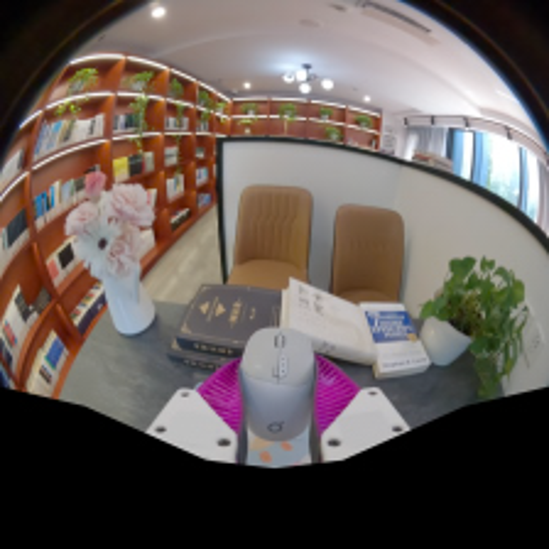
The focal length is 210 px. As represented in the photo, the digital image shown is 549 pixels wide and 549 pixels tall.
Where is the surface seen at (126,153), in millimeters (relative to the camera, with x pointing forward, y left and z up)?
(1413, 1436, 1164)

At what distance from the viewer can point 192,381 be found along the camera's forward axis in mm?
351

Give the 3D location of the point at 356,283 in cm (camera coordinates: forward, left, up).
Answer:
(100.0, -39.9, -4.5)

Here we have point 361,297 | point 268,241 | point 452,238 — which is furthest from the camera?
point 268,241

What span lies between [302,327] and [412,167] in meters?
1.141

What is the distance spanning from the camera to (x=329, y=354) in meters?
0.369

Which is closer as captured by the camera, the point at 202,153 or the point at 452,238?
the point at 452,238

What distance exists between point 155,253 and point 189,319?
2.030 m

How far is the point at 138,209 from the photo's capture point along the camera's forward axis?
0.273 m

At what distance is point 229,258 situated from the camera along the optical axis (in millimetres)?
1507

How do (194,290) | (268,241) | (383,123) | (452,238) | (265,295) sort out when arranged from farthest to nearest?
1. (383,123)
2. (194,290)
3. (268,241)
4. (452,238)
5. (265,295)

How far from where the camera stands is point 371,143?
11.282 ft

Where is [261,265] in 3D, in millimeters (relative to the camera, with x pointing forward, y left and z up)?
(1210, 80, 46)

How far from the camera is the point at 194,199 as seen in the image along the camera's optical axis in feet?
9.350

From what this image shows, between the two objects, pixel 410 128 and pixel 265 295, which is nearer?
pixel 265 295

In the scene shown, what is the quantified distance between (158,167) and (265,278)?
182.4cm

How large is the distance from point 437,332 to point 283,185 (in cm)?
111.2

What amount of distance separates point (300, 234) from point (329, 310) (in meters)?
0.811

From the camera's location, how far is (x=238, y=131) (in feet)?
11.795

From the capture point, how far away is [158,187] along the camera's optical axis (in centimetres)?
196.6

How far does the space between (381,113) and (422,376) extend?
4569 millimetres

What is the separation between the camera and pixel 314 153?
3.523 ft
